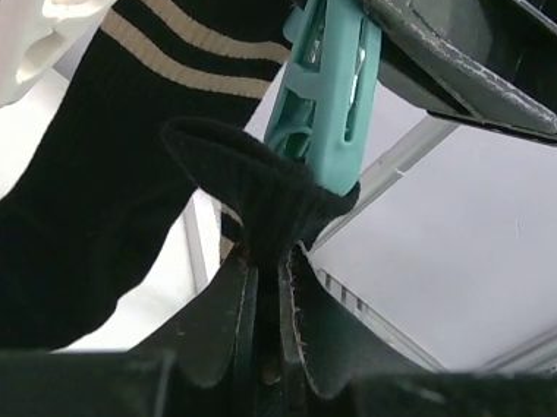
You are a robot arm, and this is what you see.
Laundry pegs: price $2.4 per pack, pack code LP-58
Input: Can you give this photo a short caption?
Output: Dark fabric hanging from a clip
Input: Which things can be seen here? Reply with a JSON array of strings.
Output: ["teal plastic clip", "dark fabric with tan stripes", "dark ribbed fabric", "dark gripper fingers", "white plastic part", "dark scuffed part", "pale ceiling"]
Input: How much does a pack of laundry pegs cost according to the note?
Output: A pack costs $2.4.
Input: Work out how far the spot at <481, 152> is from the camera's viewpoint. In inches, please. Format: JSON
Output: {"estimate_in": 26.1}
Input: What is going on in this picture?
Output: Looking upward, the dark fingers of a gripper are at a piece of dark ribbed fabric that hangs from a plastic clip, with more striped dark fabric beside it.
